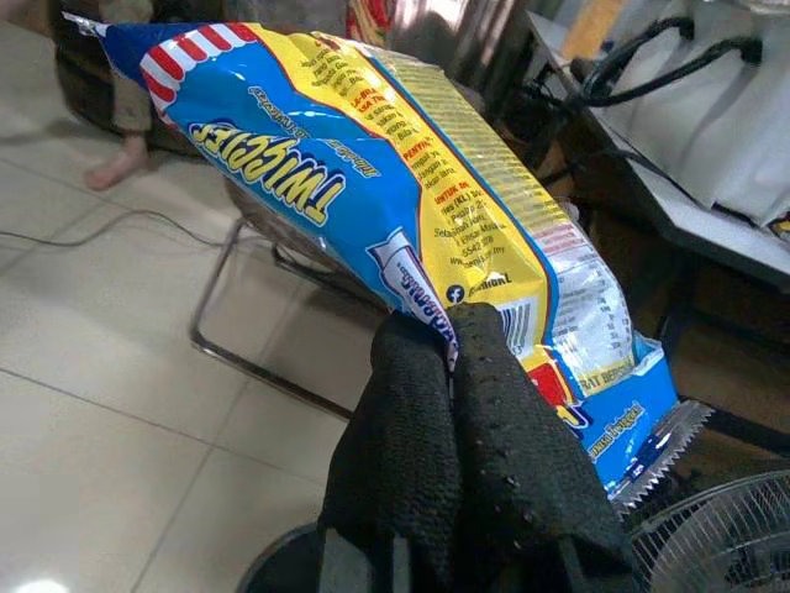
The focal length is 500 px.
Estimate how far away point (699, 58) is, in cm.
52.7
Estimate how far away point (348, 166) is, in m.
0.100
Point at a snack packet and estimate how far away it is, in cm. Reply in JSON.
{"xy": [370, 161], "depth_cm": 10.4}
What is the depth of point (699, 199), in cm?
53.7
